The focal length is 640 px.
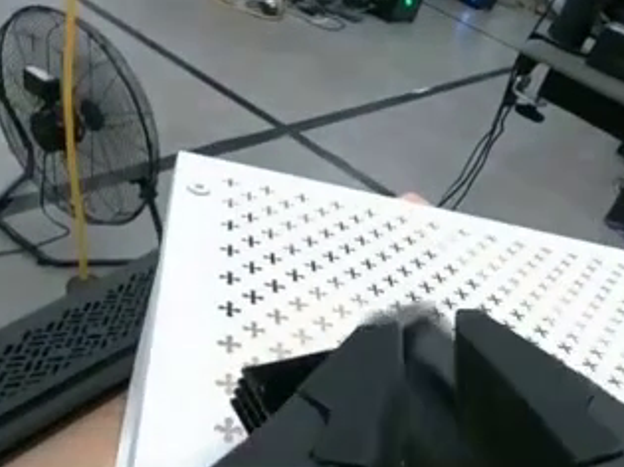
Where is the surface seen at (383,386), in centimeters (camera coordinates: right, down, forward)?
(0.9, 1.8, 7.6)

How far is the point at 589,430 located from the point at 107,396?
0.330 m

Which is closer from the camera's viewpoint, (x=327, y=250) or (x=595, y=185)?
(x=327, y=250)

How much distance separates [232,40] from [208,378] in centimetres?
346.1

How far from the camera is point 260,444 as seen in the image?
0.064 m

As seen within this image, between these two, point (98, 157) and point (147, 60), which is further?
point (147, 60)

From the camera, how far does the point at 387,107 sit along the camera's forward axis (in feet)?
10.898

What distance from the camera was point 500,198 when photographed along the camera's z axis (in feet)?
9.141

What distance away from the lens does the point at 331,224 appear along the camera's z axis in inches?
10.68

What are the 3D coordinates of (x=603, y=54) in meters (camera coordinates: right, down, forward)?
(0.374, -0.230, 0.791)

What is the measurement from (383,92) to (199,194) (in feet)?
11.017

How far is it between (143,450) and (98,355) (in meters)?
0.212

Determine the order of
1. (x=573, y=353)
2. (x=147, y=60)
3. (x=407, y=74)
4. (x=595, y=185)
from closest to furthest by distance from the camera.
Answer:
(x=573, y=353), (x=147, y=60), (x=595, y=185), (x=407, y=74)

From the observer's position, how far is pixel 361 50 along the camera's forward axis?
4003mm

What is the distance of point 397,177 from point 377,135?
0.381 metres

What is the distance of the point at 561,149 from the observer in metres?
3.575

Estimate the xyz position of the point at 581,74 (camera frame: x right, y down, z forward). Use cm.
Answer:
(34.8, -20.6, 79.7)

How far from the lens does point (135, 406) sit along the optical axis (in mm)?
175

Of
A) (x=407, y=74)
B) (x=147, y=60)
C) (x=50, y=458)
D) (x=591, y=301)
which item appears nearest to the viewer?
(x=591, y=301)

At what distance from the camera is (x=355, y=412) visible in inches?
2.75

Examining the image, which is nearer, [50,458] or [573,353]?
[573,353]

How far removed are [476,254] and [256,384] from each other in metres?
0.165

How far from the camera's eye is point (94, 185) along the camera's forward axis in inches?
63.36
